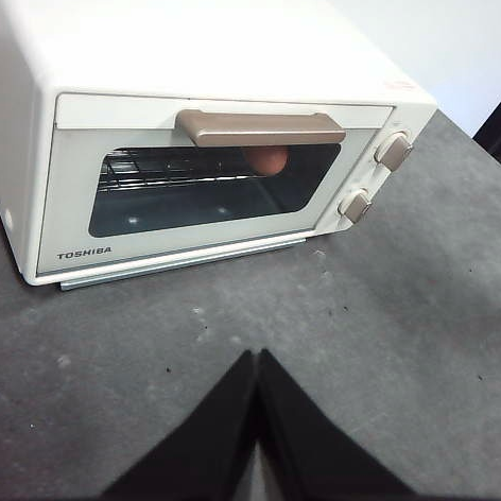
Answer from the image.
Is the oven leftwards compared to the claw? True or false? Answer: true
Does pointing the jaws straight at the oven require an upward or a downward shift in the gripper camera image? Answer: up
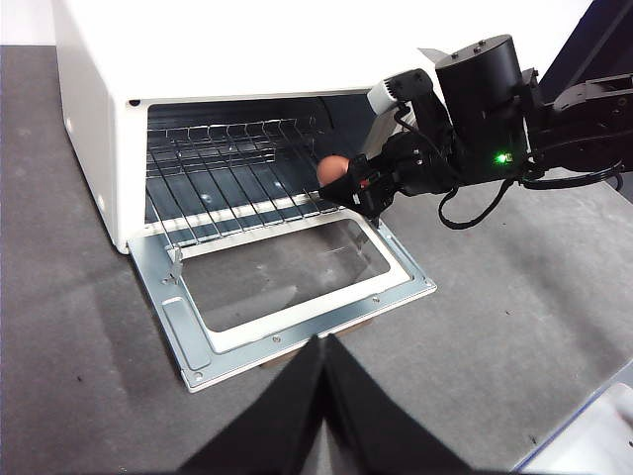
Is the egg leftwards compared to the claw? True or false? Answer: false
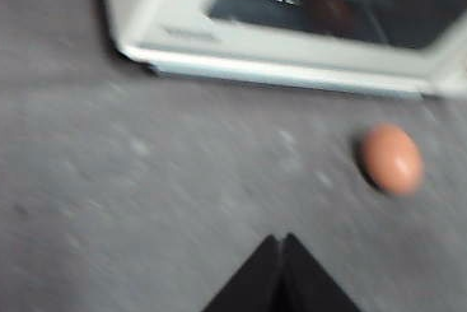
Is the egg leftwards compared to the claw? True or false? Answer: false
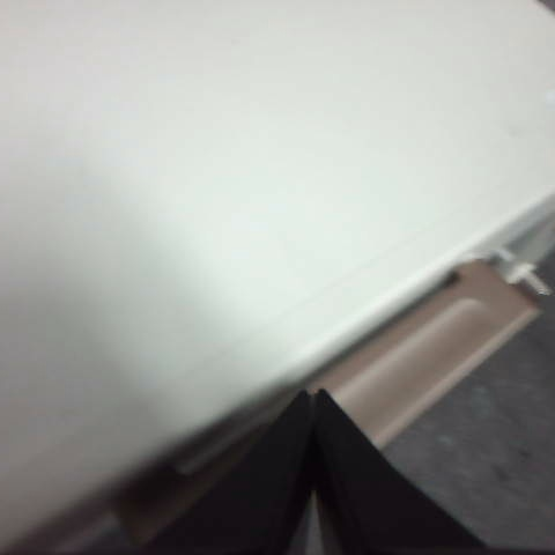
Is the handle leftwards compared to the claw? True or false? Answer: false
